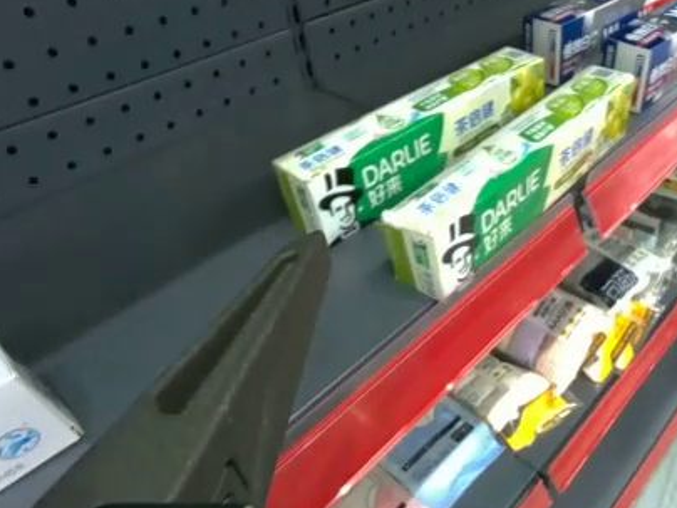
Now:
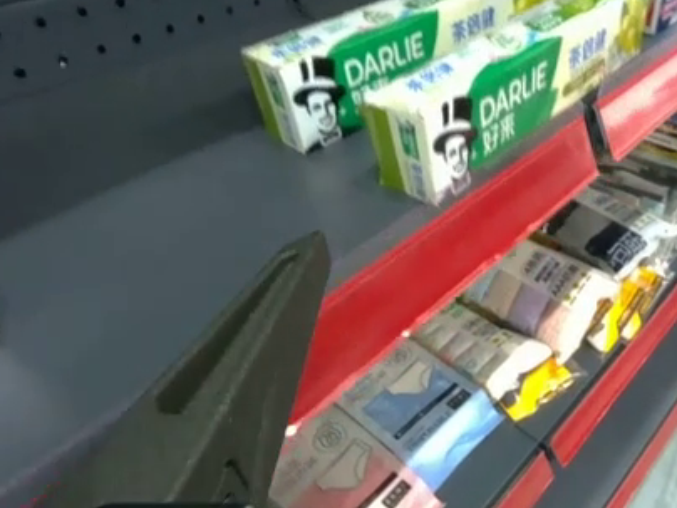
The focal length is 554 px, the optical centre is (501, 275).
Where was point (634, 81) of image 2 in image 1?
[618, 165]
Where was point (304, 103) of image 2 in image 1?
[327, 207]
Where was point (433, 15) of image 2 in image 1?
[439, 118]
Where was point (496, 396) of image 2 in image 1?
[497, 428]
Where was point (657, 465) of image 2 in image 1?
[653, 479]
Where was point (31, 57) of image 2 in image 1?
[78, 147]
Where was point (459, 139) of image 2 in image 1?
[464, 248]
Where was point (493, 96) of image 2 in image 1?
[493, 208]
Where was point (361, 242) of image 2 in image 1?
[380, 340]
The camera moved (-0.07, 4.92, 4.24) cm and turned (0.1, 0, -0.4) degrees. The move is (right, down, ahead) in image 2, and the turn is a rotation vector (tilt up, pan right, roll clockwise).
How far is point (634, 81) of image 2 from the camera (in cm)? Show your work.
Match in image 1: (618, 165)
Lens distortion: small
Without the rotation = (618, 165) rotated by (-0.1, 0, 0.4) degrees = (619, 167)
Disparity in y = 167 - 81 = 86 px
Pixels from centre = 167 - 275 = -108 px
Depth = (focal length * move down - pixels from centre * move ahead) / disparity = (554 * 4.92 - (-108) * 4.24) / 86 = (2725.68 - (-457.92)) / 86 = 3183.6 / 86 = 37.0 cm
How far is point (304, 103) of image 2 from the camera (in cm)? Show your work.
Match in image 1: (327, 207)
Lens distortion: small
Without the rotation = (327, 207) rotated by (-0.1, 0, 0.4) degrees = (328, 207)
Disparity in y = 207 - 103 = 104 px
Pixels from centre = 207 - 275 = -68 px
Depth = (focal length * move down - pixels from centre * move ahead) / disparity = (554 * 4.92 - (-68) * 4.24) / 104 = (2725.68 - (-288.32)) / 104 = 3014 / 104 = 29.0 cm
